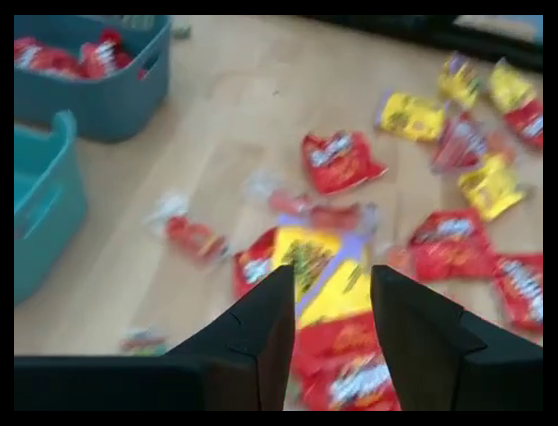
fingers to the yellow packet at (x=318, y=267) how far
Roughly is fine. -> 178 mm
